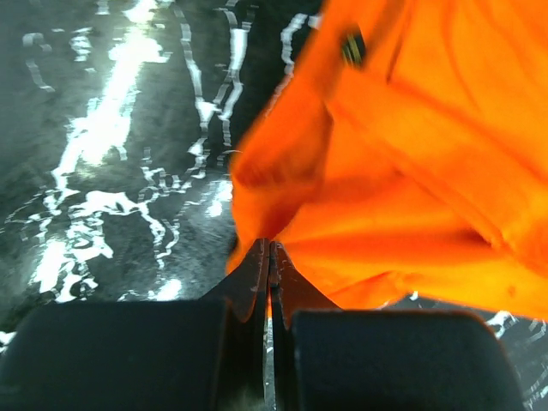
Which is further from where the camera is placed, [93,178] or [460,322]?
[93,178]

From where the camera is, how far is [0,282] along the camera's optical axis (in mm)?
188

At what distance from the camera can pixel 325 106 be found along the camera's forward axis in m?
0.158

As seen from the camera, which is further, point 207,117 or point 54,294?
point 54,294

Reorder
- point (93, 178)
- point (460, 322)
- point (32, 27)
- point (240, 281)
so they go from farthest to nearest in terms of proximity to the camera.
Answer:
point (93, 178), point (32, 27), point (240, 281), point (460, 322)

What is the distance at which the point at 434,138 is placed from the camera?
0.166 metres

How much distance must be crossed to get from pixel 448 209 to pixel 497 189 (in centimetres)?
2.8

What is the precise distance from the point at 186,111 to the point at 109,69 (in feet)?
0.119

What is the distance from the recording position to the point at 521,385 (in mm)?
29

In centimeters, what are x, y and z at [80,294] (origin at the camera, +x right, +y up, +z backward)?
(-11.7, -5.4, -19.9)

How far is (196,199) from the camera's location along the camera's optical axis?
0.587ft

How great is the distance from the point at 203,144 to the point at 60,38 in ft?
0.236

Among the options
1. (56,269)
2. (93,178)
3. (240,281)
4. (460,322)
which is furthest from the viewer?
(56,269)

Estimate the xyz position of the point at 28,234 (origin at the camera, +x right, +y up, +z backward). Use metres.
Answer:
(-0.131, -0.016, -0.177)

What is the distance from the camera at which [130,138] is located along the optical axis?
16.0 cm

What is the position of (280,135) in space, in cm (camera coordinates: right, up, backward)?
(0.3, 3.3, -16.1)

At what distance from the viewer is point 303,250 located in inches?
6.93

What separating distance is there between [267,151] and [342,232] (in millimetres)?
57

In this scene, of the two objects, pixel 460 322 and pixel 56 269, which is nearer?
pixel 460 322

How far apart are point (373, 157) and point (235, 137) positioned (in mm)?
69

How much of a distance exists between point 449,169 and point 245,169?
0.347 feet

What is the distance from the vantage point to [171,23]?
0.457 feet

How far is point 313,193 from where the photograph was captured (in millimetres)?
171
